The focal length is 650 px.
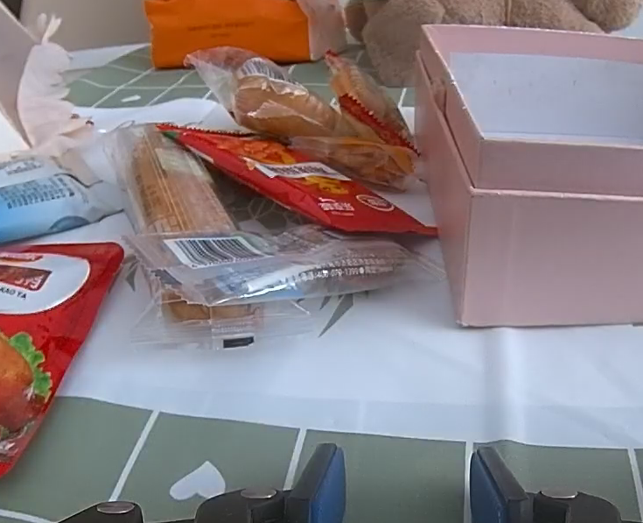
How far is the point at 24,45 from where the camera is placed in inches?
24.81

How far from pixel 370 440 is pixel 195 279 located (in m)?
0.07

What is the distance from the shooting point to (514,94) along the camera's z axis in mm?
372

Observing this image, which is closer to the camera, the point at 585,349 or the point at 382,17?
the point at 585,349

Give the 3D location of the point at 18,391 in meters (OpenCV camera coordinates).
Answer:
(-0.100, 0.040, 0.195)

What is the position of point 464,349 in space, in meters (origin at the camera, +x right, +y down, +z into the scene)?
(0.047, 0.029, 0.212)

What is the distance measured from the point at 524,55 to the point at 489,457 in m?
0.30

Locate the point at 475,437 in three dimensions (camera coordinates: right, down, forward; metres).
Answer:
(0.044, 0.050, 0.179)

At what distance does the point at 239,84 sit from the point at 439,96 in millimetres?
146

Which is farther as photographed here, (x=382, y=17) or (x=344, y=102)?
(x=382, y=17)

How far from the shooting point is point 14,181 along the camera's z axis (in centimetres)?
31.1

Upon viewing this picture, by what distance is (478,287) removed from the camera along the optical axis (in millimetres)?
212

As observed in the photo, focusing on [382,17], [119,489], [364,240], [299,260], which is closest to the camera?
[119,489]

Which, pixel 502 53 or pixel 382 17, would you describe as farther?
pixel 382 17

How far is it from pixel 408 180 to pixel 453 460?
0.17 meters

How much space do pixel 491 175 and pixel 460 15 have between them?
30.3 centimetres

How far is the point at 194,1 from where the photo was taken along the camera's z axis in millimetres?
529

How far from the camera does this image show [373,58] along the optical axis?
0.49 m

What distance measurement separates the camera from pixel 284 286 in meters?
0.21

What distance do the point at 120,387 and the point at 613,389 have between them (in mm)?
160

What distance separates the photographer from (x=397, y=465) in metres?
0.17

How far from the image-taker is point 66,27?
125.8 centimetres

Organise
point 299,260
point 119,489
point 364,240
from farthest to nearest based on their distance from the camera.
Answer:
point 364,240
point 299,260
point 119,489
